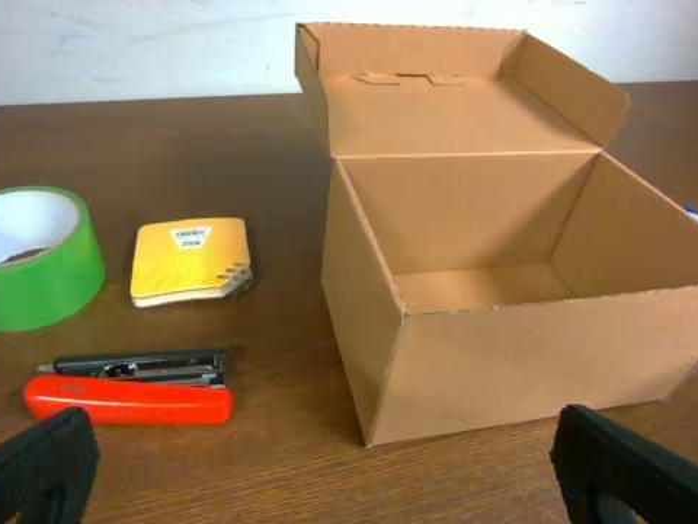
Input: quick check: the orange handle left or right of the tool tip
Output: left
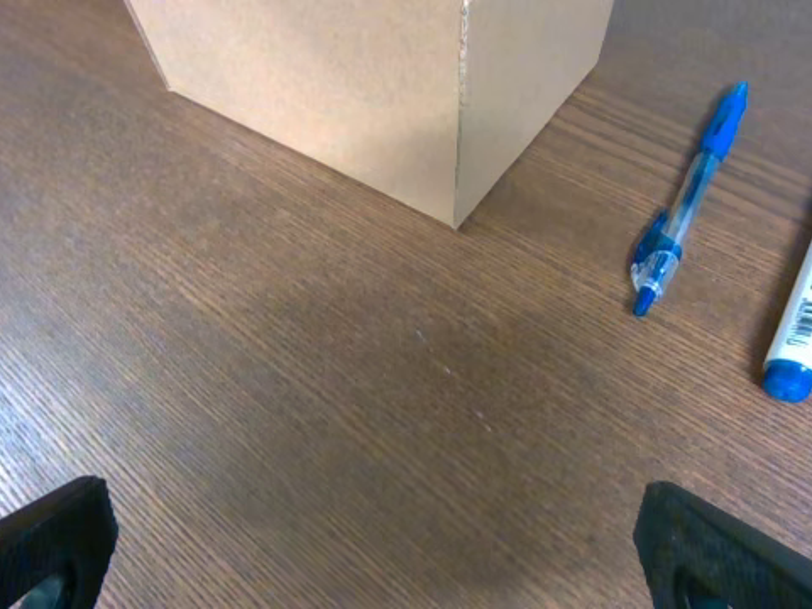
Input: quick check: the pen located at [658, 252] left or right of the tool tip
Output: right
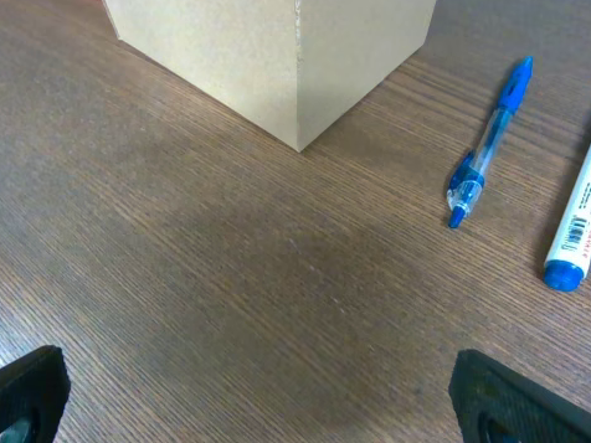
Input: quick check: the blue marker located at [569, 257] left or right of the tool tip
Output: right
